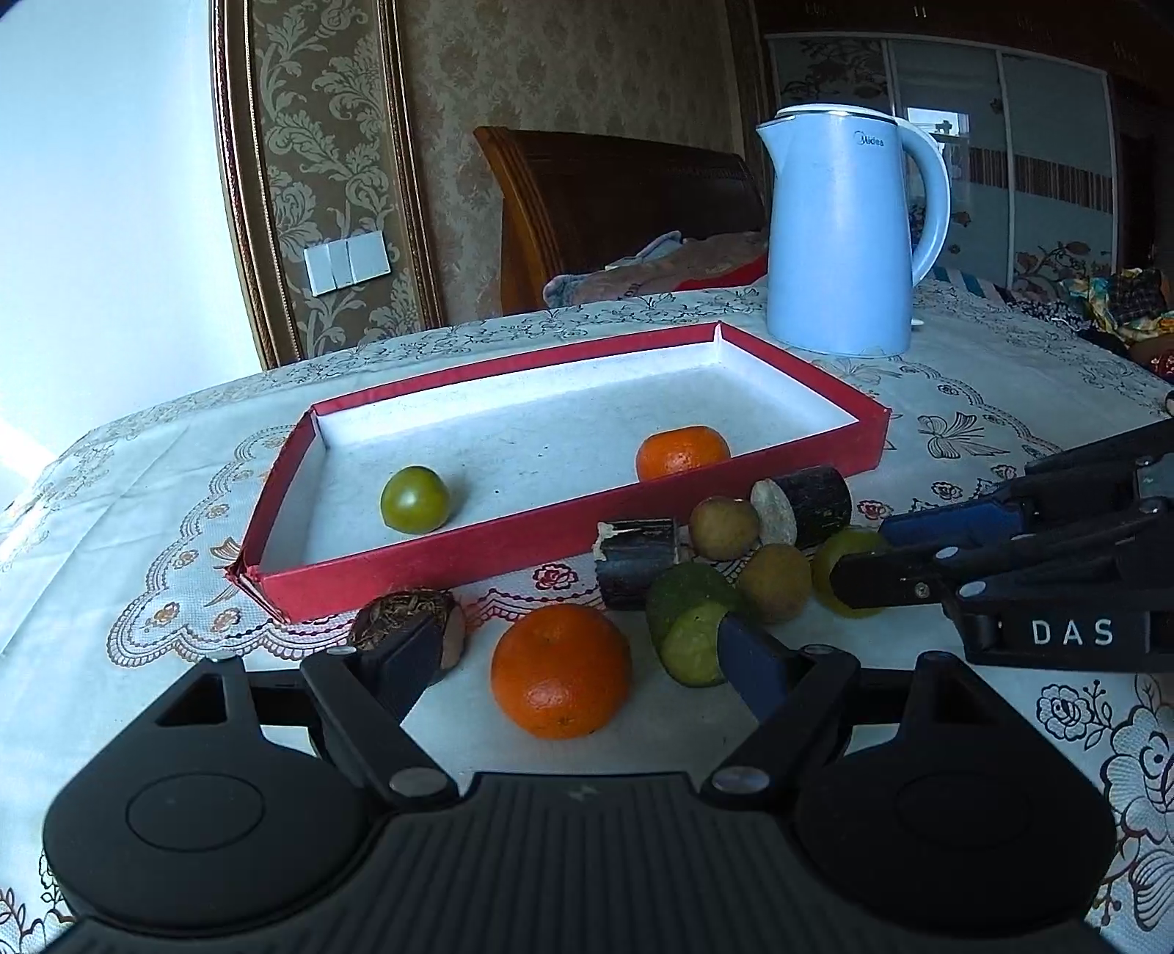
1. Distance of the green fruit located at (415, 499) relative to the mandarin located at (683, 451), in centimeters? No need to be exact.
Roughly 12 centimeters.
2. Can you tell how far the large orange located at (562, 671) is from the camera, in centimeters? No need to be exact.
Roughly 15 centimeters.
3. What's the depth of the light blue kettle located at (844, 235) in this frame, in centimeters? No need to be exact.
Roughly 40 centimeters.
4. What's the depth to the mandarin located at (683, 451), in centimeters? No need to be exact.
Roughly 24 centimeters.
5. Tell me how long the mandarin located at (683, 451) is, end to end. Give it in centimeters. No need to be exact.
Roughly 4 centimeters.
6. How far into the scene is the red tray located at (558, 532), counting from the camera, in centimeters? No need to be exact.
Roughly 23 centimeters.
